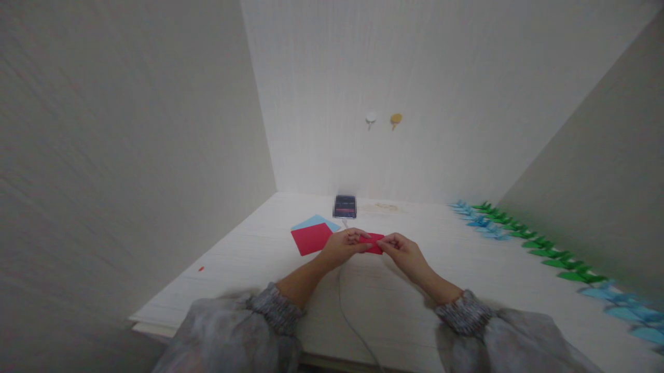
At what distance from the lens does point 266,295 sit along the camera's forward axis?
0.773 ft

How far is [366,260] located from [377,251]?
50 mm

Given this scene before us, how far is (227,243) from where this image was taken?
405 millimetres

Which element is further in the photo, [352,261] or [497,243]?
[497,243]

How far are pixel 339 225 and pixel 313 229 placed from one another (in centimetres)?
7.7

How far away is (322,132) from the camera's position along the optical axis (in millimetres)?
528

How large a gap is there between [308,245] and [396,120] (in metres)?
0.51

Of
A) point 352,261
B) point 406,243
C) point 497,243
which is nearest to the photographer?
point 406,243

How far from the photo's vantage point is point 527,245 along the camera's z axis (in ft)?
1.40

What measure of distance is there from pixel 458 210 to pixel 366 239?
44.6 cm

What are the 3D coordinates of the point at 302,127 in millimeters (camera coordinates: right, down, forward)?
(-101, -247, 528)

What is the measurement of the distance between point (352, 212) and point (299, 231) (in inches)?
7.37

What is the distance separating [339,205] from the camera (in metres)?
0.57

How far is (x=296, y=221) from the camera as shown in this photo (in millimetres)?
495

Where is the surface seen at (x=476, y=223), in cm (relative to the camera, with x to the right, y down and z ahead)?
(45.4, 16.1, 51.2)

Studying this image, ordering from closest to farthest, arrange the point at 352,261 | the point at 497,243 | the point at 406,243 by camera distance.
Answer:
the point at 406,243
the point at 352,261
the point at 497,243

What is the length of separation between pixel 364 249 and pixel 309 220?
21.7cm

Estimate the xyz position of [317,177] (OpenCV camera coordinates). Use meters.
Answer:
(-0.060, -0.040, 0.632)

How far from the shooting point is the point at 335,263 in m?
0.29

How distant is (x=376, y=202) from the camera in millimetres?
622

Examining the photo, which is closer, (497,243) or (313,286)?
(313,286)

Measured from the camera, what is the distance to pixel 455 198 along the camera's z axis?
0.61m
